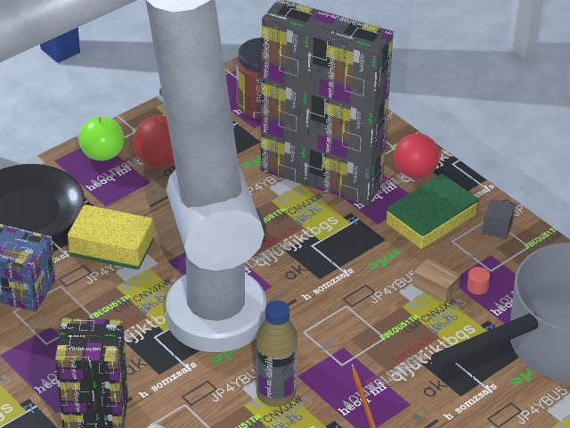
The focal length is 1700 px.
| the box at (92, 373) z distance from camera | 2.06 m |
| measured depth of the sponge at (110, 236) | 2.35 m |
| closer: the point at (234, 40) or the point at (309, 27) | The point at (309, 27) |
